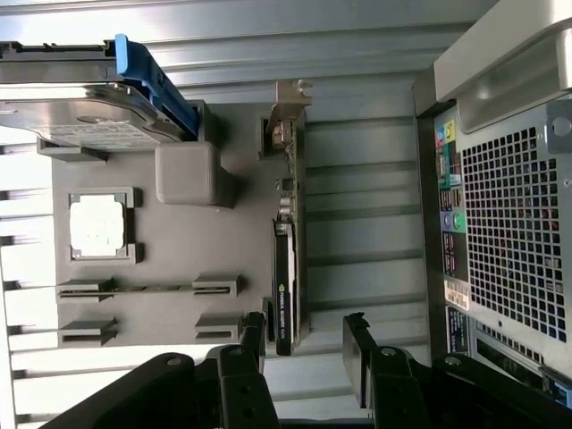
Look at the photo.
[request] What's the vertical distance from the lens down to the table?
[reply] 0.308 m.
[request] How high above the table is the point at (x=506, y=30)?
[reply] 0.135 m.
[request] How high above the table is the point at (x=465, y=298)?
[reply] 0.049 m.
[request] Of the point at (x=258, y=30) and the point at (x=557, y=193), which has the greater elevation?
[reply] The point at (x=557, y=193).
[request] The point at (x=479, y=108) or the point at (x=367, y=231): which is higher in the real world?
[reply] The point at (x=479, y=108).
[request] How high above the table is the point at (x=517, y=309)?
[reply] 0.106 m.
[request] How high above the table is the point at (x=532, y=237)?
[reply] 0.124 m.
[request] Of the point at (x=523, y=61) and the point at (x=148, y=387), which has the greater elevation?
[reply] The point at (x=148, y=387).
